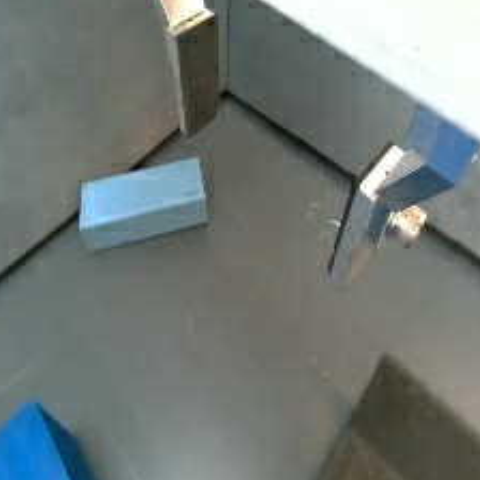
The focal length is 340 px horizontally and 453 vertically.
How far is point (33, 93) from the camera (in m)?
0.275
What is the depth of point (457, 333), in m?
0.238
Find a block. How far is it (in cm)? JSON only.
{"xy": [161, 200], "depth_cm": 27.2}
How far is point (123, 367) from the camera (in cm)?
23.2
